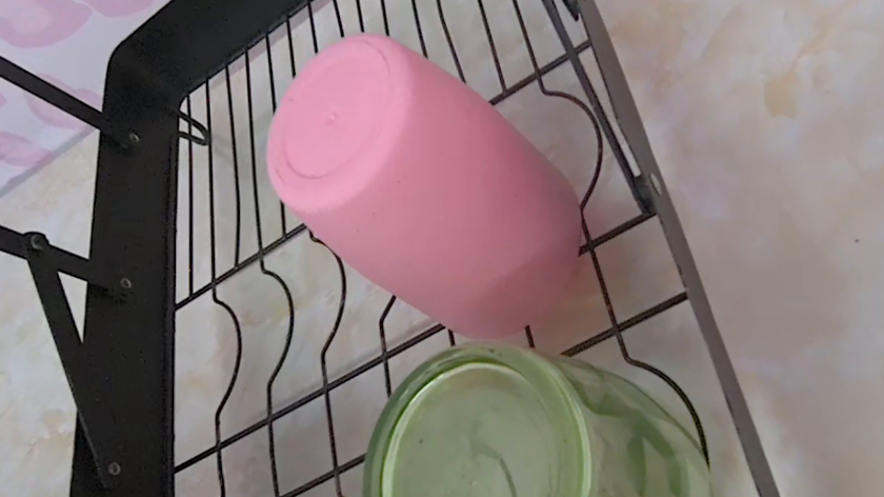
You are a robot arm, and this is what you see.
Report the longest visible dimension of the pink cup. Answer: ~120 mm
Tell me if the pink cup would slide into a 170 mm opening without touching the sides. Answer yes or no. Answer: Yes
I need to know which is nearer the camera, the pink cup or the dish rack. Answer: The pink cup
how far the pink cup at pixel 417,182 from the dish rack at pixel 235,357 Answer: ~217 mm
